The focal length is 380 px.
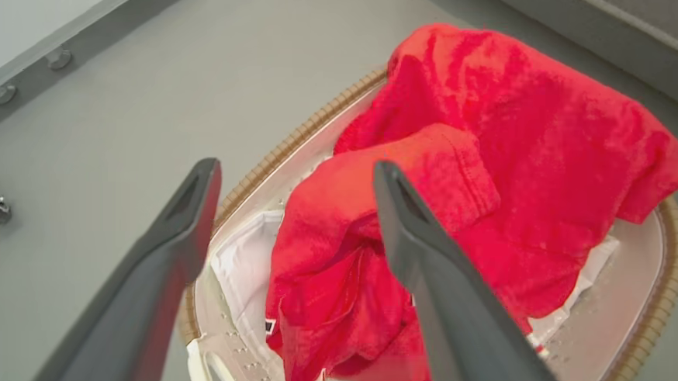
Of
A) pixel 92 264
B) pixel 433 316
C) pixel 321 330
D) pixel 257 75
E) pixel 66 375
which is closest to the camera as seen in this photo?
pixel 66 375

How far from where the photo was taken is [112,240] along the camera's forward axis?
1.394 feet

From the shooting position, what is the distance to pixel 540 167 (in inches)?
11.12

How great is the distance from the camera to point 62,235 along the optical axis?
429 mm

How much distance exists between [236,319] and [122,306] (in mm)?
247

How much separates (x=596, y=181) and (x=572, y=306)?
8.4 cm

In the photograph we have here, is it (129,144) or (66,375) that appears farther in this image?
(129,144)

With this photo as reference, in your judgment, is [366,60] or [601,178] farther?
[366,60]

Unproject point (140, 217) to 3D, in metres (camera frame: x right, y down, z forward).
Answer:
(-0.243, 0.034, 0.435)

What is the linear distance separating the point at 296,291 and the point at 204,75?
372 millimetres

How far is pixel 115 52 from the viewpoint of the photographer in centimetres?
53.5

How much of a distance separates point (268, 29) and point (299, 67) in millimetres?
88

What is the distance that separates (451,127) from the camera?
289 mm

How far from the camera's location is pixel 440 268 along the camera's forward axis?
8.0 centimetres

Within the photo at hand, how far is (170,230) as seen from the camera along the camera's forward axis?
83 millimetres

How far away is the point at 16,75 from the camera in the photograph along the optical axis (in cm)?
52.5

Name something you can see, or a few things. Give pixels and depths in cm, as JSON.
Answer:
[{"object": "basket", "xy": [675, 249], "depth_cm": 23.9}, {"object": "white liner", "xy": [243, 264], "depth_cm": 30.5}]

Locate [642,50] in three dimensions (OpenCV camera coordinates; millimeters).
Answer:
(291, -135, 385)
